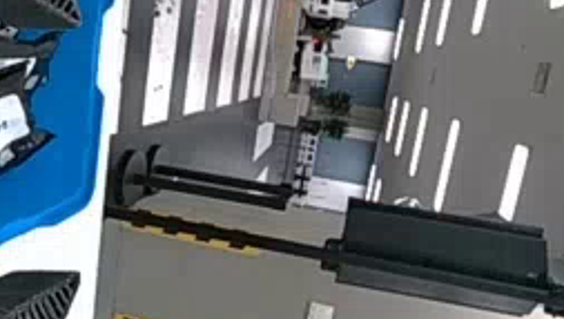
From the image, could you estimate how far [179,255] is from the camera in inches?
104.44

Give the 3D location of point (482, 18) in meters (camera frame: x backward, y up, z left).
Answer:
(-6.141, 1.762, -2.492)

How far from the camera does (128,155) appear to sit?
2.602 metres

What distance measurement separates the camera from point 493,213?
4.576m

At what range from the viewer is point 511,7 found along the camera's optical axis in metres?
5.230

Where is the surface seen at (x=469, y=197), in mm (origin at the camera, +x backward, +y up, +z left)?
(-5379, -408, -2020)

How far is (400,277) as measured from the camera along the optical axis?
1833 millimetres

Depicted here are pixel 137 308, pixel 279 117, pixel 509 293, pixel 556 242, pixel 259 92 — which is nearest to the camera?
pixel 509 293

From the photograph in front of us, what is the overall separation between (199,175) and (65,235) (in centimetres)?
222.9

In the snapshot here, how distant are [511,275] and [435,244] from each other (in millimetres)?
270

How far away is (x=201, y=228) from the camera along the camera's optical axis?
1.807 metres

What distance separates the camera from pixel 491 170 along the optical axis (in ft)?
16.122

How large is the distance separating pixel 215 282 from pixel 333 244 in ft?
3.580

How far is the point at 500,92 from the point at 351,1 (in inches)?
199.18

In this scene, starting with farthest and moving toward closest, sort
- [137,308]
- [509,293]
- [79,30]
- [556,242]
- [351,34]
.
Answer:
[351,34], [556,242], [137,308], [509,293], [79,30]

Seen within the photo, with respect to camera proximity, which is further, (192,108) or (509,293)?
(192,108)

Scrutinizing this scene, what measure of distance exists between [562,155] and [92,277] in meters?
3.696

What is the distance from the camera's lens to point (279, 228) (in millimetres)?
2783

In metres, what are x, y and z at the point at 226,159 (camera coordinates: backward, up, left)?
(-5.118, 0.003, 0.601)

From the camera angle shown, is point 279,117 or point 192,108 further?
point 279,117

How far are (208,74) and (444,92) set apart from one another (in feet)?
15.251

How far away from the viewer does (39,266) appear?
0.545 m

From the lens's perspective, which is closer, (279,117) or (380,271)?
(380,271)
